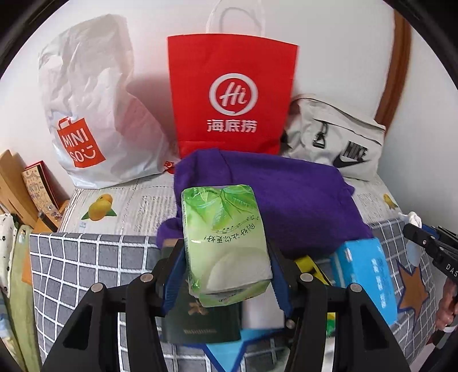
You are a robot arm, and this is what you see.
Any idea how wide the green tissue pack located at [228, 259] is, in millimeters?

50

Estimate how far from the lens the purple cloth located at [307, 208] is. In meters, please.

0.313

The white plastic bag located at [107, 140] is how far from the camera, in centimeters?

21.8

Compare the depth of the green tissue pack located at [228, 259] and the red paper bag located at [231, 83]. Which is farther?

red paper bag

